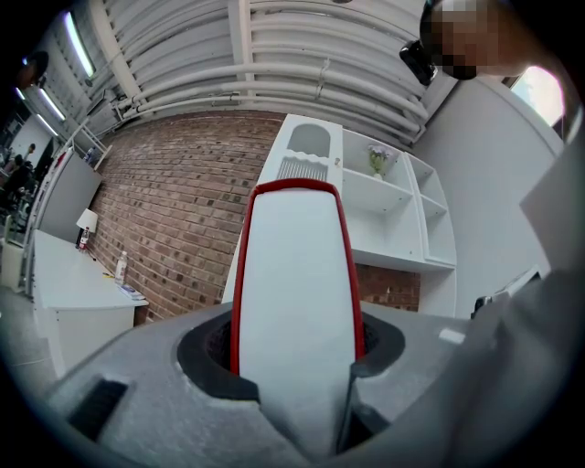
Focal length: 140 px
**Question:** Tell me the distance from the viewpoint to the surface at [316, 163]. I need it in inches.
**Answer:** 20.0 in

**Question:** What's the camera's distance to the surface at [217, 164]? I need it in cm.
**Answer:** 85.8 cm

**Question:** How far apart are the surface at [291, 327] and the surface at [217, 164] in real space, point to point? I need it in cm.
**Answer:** 110.1 cm

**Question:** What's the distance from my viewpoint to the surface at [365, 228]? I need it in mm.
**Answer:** 716 mm

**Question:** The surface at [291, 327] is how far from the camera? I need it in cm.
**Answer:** 6.0 cm

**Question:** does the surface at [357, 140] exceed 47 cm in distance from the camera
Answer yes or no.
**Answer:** yes

